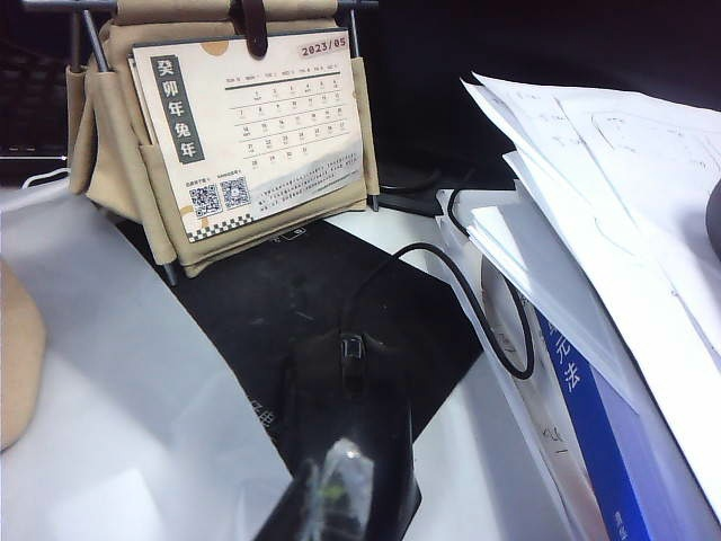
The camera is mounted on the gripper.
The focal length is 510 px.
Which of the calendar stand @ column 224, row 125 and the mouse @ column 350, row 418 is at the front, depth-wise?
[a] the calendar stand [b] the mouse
b
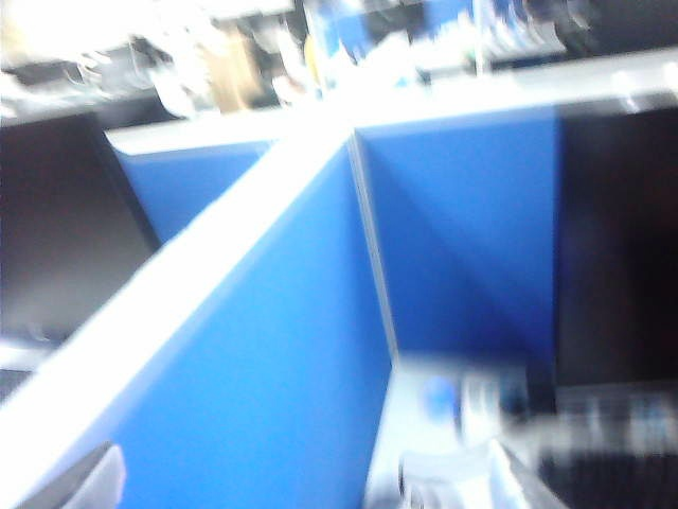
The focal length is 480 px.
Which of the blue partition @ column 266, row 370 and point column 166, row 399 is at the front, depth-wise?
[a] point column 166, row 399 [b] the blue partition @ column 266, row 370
a
